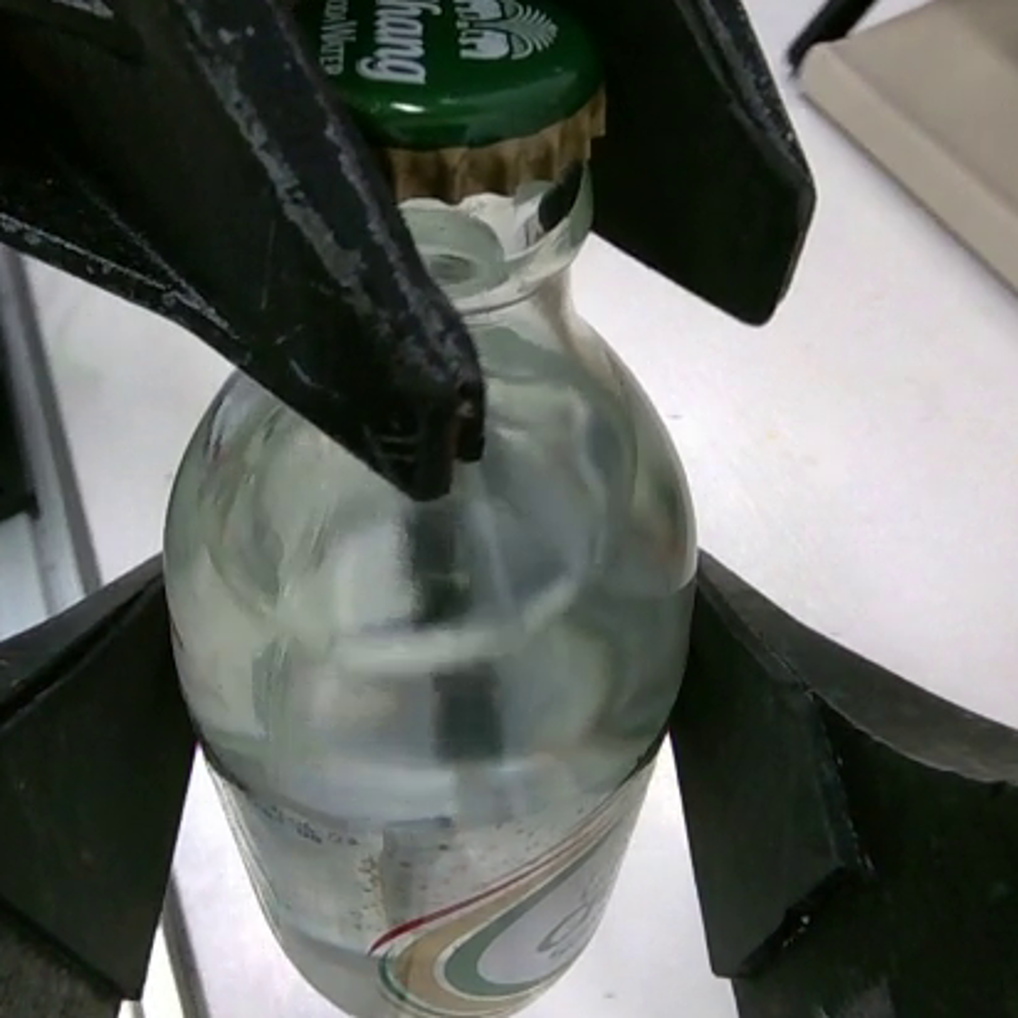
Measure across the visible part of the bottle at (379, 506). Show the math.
Physical size ≈ 5.7 cm
Endpoints: (171, 506), (688, 506)
Size in pixels = 688 − 171 = 517 px
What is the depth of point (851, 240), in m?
0.50
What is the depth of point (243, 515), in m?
0.10
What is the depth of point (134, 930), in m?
0.11
